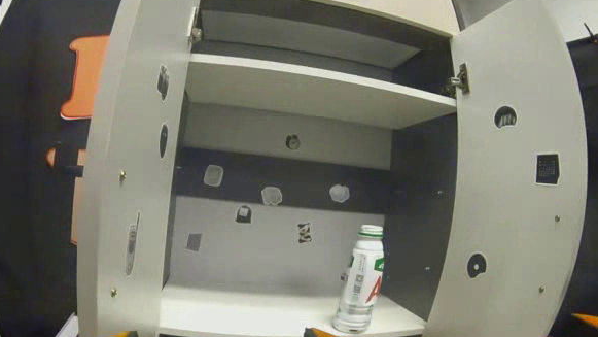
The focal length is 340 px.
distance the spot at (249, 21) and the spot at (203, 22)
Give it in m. Approximately 0.096 meters.
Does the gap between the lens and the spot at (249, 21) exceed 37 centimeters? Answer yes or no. Yes.
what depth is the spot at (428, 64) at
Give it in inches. 25.0 inches.
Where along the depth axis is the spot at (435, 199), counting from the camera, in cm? Roughly 59.3 centimeters from the viewpoint.
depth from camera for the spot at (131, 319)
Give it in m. Maybe 0.234 meters.
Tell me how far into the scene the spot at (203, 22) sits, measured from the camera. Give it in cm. Maybe 59.5 centimeters.
